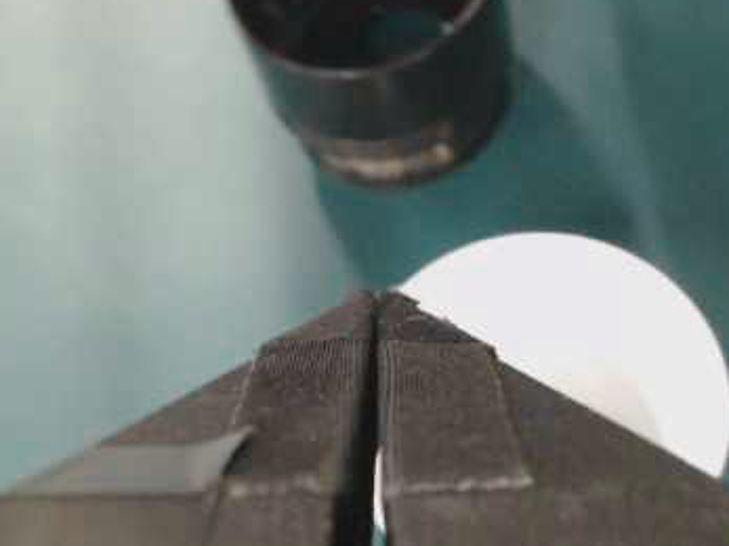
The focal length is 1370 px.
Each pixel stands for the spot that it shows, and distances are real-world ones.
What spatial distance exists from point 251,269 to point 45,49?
0.107 meters

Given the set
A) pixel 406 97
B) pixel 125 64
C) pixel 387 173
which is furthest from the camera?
pixel 125 64

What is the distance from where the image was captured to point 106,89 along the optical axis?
422 millimetres

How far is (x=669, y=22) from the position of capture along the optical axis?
397mm

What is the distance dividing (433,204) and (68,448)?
12.1cm

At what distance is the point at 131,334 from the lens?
385 millimetres

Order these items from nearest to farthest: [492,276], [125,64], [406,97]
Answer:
[492,276], [406,97], [125,64]

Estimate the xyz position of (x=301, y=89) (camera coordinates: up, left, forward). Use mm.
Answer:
(46, 16, 344)

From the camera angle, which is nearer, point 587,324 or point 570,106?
point 587,324

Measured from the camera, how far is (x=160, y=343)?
1.252ft

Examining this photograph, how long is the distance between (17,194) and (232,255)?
7.2 cm

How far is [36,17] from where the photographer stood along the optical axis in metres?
0.439

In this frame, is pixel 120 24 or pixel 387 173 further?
pixel 120 24

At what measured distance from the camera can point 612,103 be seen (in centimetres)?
38.8

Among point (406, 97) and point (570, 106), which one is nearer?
point (406, 97)

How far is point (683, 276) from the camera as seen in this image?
362 millimetres

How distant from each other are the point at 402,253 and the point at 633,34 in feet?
0.311

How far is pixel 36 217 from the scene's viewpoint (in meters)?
0.407

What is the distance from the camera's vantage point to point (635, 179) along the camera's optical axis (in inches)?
14.84

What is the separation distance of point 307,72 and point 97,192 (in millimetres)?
102

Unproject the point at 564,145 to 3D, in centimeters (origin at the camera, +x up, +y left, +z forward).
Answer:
(3.6, -5.6, 38.6)

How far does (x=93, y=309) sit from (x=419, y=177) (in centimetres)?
10.0

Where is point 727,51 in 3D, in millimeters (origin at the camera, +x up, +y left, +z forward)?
(64, -104, 389)
